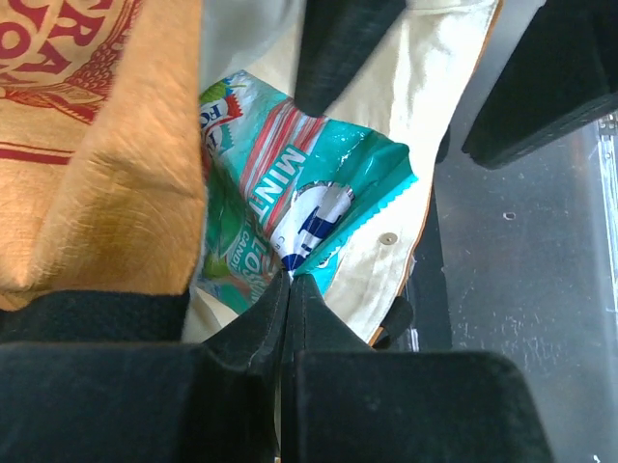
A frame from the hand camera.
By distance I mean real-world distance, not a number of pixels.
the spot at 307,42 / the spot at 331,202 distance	5.6 centimetres
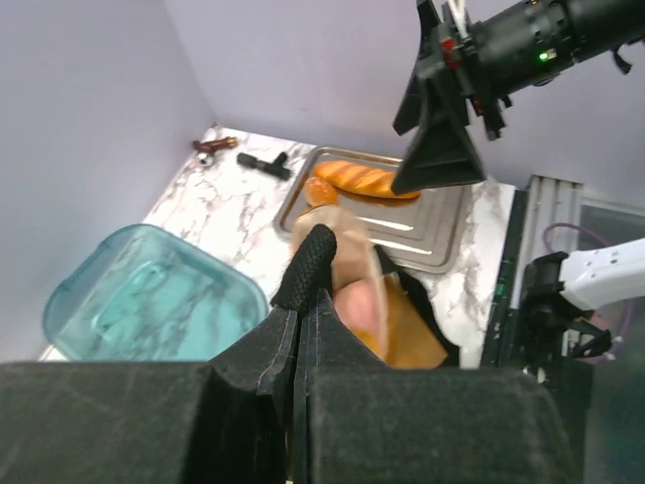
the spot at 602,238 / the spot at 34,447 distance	83.9 centimetres
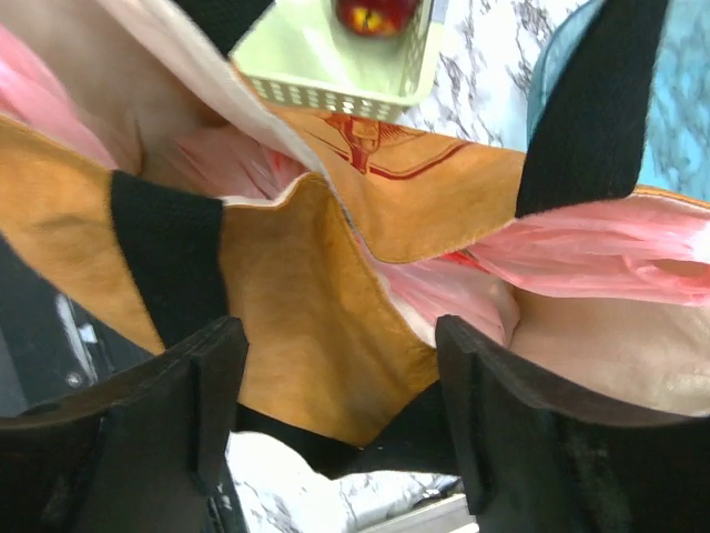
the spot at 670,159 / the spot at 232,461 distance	51.3 centimetres
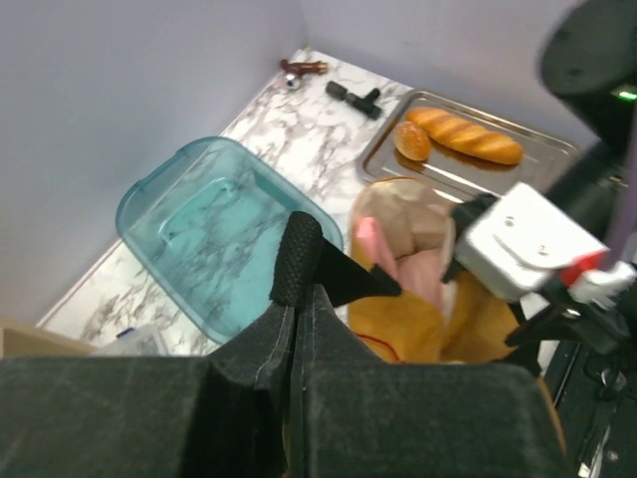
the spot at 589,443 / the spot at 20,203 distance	84.3 centimetres
